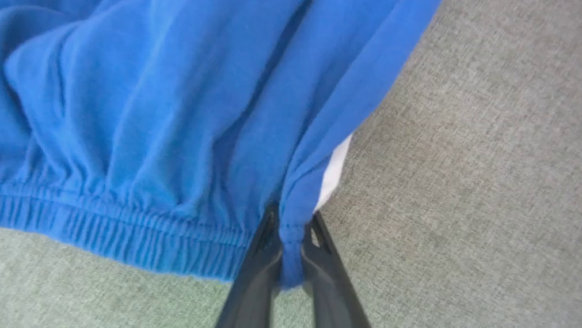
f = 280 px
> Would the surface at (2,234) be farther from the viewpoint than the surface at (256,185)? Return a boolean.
true
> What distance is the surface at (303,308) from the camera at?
The camera sees the surface at (303,308) at a depth of 0.111 m.
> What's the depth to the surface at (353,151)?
The distance between the lens and the surface at (353,151) is 0.119 m.
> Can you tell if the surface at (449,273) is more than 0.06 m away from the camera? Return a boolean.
true
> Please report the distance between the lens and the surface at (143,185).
The surface at (143,185) appears at a camera distance of 0.108 m.
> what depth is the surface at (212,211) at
Looking through the camera, the surface at (212,211) is about 0.109 m away.
